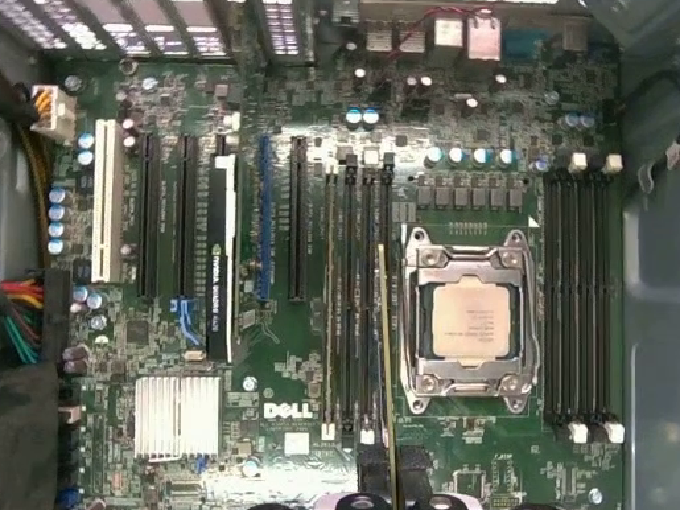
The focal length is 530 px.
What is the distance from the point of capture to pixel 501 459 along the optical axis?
289 mm

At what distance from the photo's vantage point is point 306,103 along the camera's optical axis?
11.78 inches

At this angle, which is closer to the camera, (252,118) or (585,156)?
(252,118)

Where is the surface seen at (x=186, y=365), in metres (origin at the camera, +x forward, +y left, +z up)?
(0.289, 0.084, -0.061)

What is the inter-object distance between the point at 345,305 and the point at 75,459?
0.167 meters

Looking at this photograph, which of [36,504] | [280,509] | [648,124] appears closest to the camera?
[280,509]

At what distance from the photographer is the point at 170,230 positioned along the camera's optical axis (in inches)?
11.52

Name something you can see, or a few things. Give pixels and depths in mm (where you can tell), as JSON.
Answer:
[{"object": "ram", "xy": [384, 340]}, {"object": "processor socket", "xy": [473, 320], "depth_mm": 286}]

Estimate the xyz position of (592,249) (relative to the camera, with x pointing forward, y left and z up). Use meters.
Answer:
(0.296, -0.145, 0.003)

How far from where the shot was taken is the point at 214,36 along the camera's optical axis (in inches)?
10.61

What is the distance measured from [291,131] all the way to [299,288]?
0.291 feet

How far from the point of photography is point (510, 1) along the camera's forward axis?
266 mm

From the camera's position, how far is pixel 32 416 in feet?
0.788

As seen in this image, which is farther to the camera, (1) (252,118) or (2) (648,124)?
(2) (648,124)

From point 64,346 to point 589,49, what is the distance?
0.340m

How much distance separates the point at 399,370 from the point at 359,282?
5.4cm

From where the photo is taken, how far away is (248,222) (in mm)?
241

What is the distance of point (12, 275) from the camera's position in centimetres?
26.7
